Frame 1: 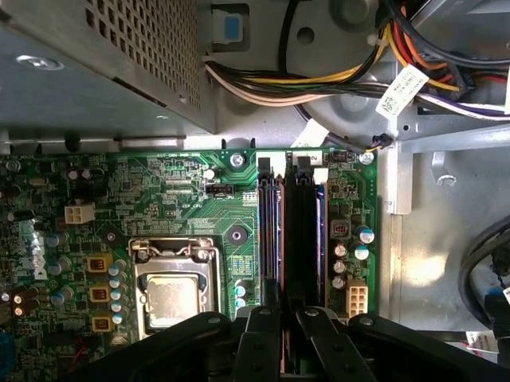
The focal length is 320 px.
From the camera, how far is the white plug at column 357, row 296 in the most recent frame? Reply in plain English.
Approximately 17.3 cm.
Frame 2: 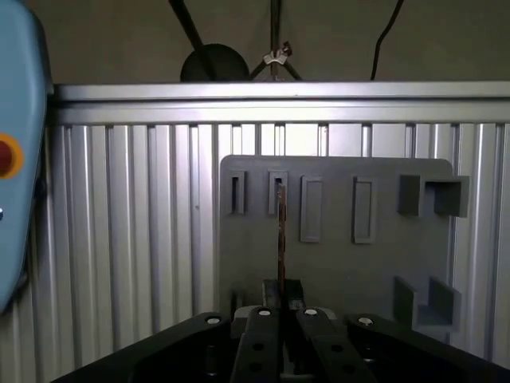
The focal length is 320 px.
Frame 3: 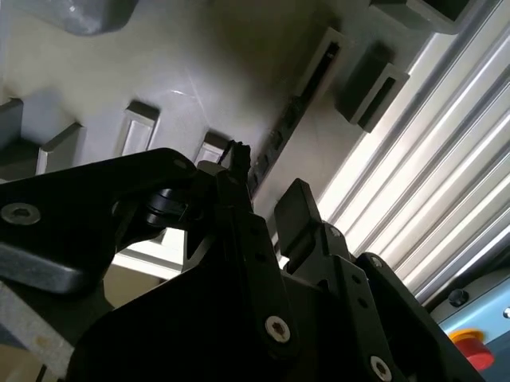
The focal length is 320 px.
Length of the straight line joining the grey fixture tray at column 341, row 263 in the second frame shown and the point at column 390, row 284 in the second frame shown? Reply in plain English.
approx 4.9 cm
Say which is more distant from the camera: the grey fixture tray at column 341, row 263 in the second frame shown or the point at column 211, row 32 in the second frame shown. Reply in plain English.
The more distant is the point at column 211, row 32 in the second frame shown.
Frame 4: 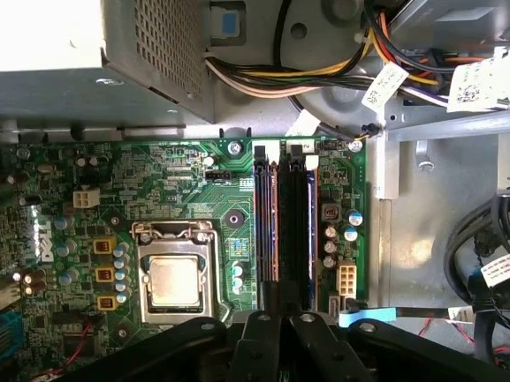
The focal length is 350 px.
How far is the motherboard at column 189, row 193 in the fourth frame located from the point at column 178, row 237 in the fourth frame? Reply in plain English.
Looks like 2.7 cm.
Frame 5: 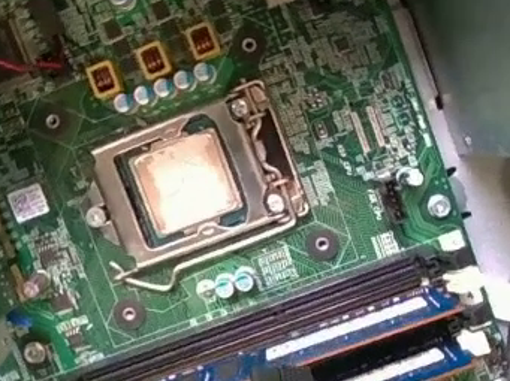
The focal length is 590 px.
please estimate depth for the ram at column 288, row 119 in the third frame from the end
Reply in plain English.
Close to 18.0 cm.
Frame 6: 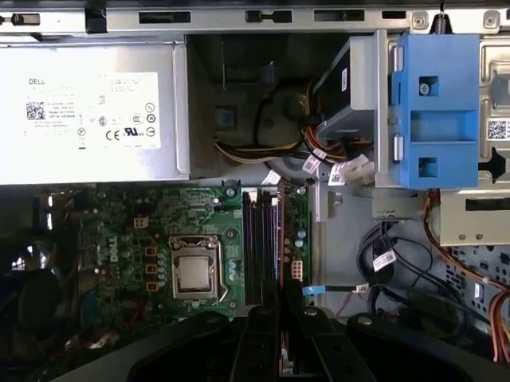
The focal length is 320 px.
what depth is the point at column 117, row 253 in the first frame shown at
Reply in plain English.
Depth: 18.7 cm.
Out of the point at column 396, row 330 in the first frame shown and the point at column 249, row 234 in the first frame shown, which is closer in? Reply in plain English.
The point at column 396, row 330 in the first frame shown, by the look of it.
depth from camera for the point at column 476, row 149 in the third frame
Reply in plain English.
Depth: 21.8 cm.
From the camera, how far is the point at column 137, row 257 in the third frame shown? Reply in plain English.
I'd estimate 25.9 cm.
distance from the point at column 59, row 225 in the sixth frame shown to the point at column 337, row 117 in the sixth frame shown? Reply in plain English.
Somewhere around 24.7 cm.
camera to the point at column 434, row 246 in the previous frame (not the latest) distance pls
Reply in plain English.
I'd estimate 21.4 cm.
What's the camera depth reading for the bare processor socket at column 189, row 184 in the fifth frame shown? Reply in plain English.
Depth: 20.7 cm.
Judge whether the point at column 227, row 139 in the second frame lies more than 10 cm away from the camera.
Yes.
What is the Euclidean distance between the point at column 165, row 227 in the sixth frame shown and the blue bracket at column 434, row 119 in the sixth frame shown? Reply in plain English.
Best guess: 25.6 cm.
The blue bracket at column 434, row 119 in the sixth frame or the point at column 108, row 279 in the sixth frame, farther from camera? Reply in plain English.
The point at column 108, row 279 in the sixth frame, I'd say.
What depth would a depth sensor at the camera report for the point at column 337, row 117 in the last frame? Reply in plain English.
I'd estimate 20.9 cm.
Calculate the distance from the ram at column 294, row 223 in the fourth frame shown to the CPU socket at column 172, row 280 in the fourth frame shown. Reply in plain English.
The distance is about 8.5 cm.
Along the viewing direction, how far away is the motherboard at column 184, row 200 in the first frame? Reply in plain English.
It's about 18.2 cm away.
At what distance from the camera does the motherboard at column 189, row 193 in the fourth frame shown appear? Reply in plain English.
21.5 cm from the camera.
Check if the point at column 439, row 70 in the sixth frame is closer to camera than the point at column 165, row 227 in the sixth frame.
Yes.
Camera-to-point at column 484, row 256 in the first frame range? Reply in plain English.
The camera is 18.3 cm from the point at column 484, row 256 in the first frame.
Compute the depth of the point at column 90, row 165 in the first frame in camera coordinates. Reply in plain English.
Roughly 18.2 cm.
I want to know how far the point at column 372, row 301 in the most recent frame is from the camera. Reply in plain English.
It's about 30.3 cm away.
